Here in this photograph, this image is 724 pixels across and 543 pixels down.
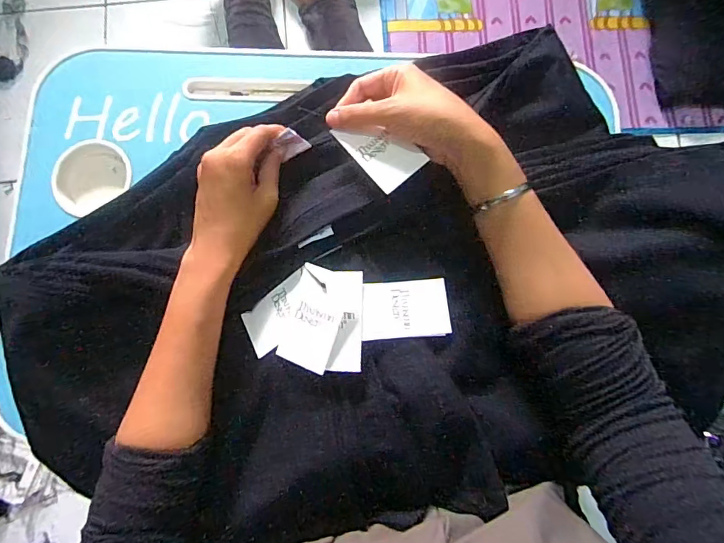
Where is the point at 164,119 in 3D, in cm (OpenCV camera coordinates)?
(-20.2, -15.4, 42.2)

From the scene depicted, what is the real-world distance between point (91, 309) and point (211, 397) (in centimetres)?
13.0

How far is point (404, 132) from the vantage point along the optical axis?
34.6 centimetres

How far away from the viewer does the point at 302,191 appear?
38.9 centimetres

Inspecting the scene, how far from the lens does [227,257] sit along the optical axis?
0.346m

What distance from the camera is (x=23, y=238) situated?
407 millimetres

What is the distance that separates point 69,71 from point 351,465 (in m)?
0.462

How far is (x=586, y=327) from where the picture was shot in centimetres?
32.6

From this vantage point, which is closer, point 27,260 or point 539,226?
point 539,226

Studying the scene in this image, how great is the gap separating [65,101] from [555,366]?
51.0 centimetres

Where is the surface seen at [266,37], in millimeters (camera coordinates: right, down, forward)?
(-152, -370, 653)

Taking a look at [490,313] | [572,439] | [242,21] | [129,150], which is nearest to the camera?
[572,439]

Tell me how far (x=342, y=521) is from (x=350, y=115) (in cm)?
32.5

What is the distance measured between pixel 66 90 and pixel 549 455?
541 mm

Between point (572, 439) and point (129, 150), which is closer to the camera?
point (572, 439)

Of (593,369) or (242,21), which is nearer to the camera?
(593,369)

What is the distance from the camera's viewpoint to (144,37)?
0.678m

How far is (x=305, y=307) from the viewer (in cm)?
36.1

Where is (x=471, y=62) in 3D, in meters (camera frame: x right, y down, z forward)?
(0.103, -0.199, 0.405)

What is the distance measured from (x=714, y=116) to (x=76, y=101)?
91.4 cm

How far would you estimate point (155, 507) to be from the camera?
12.74 inches

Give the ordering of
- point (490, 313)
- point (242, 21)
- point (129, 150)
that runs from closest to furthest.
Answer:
point (490, 313)
point (129, 150)
point (242, 21)

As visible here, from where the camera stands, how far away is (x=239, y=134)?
1.182 ft
